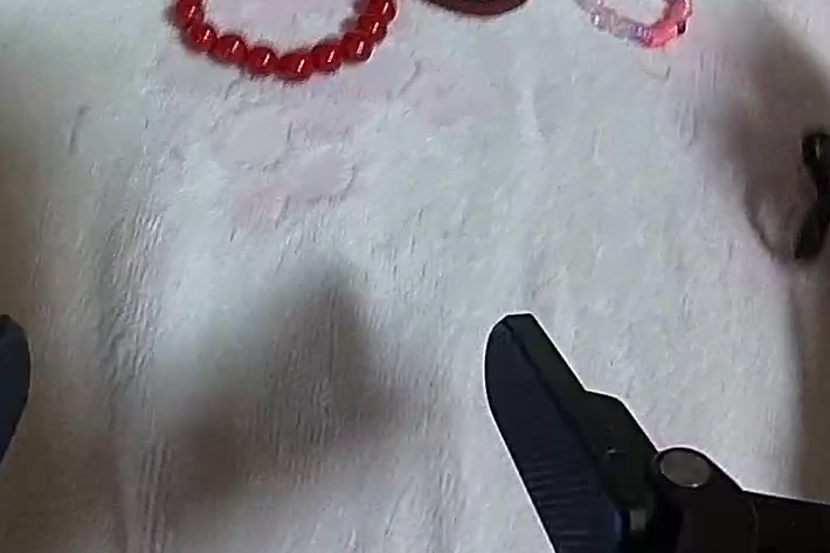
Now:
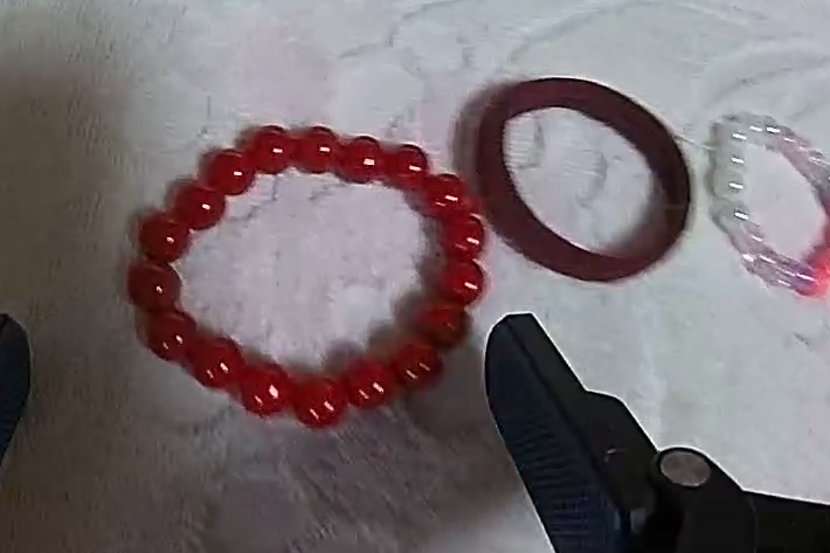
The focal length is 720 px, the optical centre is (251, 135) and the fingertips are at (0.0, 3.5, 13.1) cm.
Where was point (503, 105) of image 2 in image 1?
out of view
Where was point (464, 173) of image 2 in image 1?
out of view
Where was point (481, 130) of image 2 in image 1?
out of view
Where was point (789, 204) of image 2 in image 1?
out of view
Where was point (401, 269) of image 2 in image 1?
[342, 6]
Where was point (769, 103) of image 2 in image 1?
out of view
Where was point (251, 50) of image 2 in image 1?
out of view
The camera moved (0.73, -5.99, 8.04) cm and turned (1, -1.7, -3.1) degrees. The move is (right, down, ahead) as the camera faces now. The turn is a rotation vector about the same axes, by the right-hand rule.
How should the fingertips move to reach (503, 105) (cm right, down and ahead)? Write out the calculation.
Same point in image 1: out of view, so can't triangulate
Estimated depth ≈ 15.4 cm
Right of the camera ≈ 5.6 cm
Down from the camera ≈ -0.7 cm
From the fingertips = (right, down, depth) - fingertips = (5.6, -0.7, 15.4) - (0.0, 3.5, 13.1) = (5.6, -4.2, 2.3) cm
Is that point where the fingertips would close? no
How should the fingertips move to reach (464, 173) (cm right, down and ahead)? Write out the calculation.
Same point in image 1: out of view, so can't triangulate
Estimated depth ≈ 14.5 cm
Right of the camera = (x - centre x) * depth / focal length = (464 - 251) * 14.5 / 720 = 4.3 cm
Down from the camera = (y - centre y) * depth / focal length = (173 - 135) * 14.5 / 720 = 0.8 cm
From the fingertips = (right, down, depth) - fingertips = (4.3, 0.8, 14.5) - (0.0, 3.5, 13.1) = (4.3, -2.7, 1.4) cm
Is that point where the fingertips would close? no
